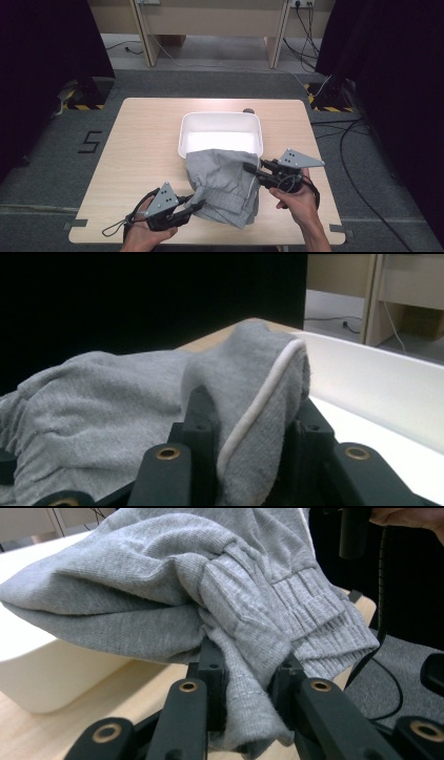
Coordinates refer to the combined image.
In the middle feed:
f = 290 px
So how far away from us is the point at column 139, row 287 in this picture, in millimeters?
1097mm.

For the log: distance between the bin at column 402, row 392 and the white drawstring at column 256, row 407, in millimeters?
328mm.

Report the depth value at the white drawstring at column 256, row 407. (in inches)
3.2in.

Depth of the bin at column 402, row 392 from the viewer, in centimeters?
33.8cm.

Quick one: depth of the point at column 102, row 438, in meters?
0.130m.

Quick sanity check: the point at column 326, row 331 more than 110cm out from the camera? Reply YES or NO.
YES.

